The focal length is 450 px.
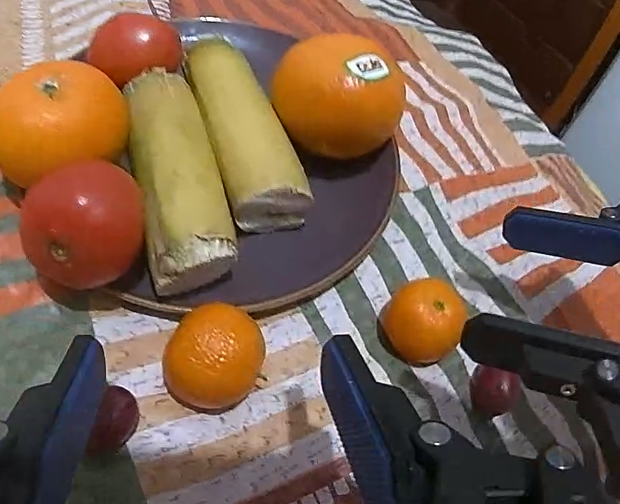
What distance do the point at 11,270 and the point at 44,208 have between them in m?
0.05

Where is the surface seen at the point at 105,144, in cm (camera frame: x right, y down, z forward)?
(-8.1, -4.4, 16.4)

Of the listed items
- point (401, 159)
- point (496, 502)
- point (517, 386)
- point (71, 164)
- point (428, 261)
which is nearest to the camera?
point (496, 502)

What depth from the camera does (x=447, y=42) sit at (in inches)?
14.60

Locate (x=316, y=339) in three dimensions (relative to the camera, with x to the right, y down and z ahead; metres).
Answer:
(0.003, 0.035, 0.179)

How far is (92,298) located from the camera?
0.17 meters

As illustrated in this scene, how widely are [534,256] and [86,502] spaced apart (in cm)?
24.7

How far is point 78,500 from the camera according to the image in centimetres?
12.0

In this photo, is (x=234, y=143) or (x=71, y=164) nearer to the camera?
(x=71, y=164)

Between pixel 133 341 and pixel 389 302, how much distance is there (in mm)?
103

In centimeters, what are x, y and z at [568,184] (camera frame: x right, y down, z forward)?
(20.8, -4.9, 31.4)

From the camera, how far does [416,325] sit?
172 mm

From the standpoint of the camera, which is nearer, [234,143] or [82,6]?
[234,143]

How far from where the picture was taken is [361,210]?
8.42 inches

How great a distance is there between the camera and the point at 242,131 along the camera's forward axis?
0.19 meters

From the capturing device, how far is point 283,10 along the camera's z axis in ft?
1.04

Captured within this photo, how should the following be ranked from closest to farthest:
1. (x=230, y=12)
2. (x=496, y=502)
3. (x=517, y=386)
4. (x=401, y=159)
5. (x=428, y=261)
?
1. (x=496, y=502)
2. (x=517, y=386)
3. (x=428, y=261)
4. (x=401, y=159)
5. (x=230, y=12)

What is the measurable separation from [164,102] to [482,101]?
24.7 cm

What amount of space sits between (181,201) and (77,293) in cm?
5.9

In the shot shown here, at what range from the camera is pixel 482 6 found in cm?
179.6

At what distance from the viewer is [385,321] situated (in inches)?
7.20

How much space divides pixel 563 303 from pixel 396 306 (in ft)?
0.38

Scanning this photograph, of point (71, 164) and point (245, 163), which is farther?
point (245, 163)
